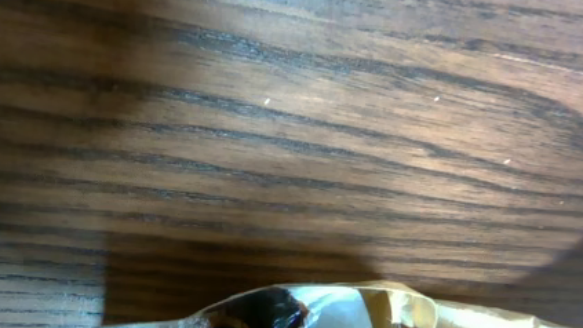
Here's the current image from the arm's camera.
depth order point (117,50) vs point (576,163) - farther - point (576,163)
deeper of point (525,40) and point (3,105) - point (525,40)
point (246,265) z-depth - 91 millimetres
point (57,237) camera depth - 75 millimetres
point (35,145) z distance from camera - 68 millimetres
point (3,105) / point (576,163) distance - 115 millimetres
true distance point (57,237) to point (35,145) - 18 millimetres
